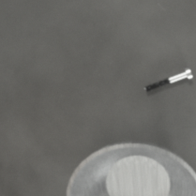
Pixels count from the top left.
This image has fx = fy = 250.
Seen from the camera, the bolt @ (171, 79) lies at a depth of 0.196 metres.
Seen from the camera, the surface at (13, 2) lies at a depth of 0.224 metres.
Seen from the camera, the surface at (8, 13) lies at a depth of 0.227 metres.
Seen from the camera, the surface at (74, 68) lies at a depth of 0.221 metres.
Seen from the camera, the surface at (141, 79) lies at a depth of 0.210 metres.
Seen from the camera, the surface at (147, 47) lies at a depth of 0.204 metres.
